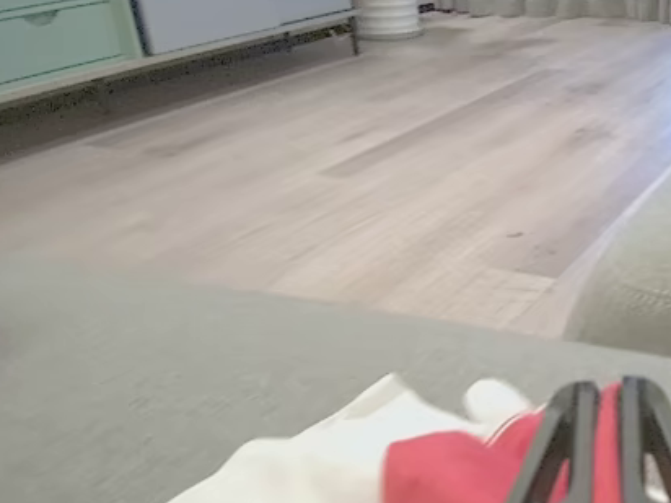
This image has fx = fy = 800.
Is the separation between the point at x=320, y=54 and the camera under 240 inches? yep
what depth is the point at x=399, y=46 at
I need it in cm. The point at x=399, y=46 sits about 323.3 centimetres away.
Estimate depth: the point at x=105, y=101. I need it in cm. The camera is 266.0 centimetres from the point at x=105, y=101.
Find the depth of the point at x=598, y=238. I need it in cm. About 137.6 centimetres from the camera.
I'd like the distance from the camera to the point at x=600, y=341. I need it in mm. Its depth is about 515 millimetres.
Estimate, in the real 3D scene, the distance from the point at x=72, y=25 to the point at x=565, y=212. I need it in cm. approx 139.2 centimetres
